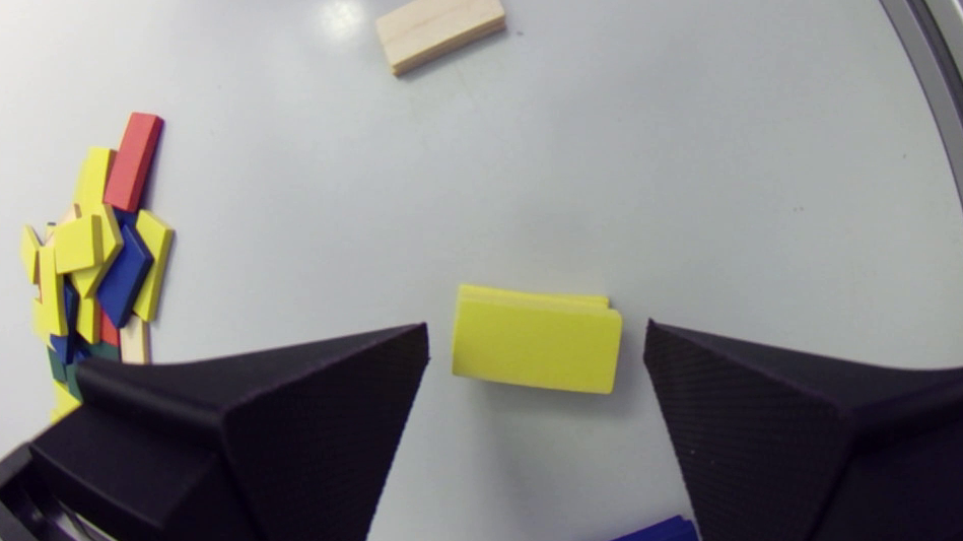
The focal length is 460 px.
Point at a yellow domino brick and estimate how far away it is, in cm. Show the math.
Position in the image: (537, 340)
Edge pixels: (455, 330), (618, 347)
Apparent span = √((618 − 455)² + (347 − 330)²) = 164 px
Physical span ≈ 4.4 cm
Depth = focal length × physical span ÷ apparent span = 460 × 4.4 ÷ 164 = 12.3 cm
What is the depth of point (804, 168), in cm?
13.5
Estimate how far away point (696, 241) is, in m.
0.135
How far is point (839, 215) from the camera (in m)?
0.133
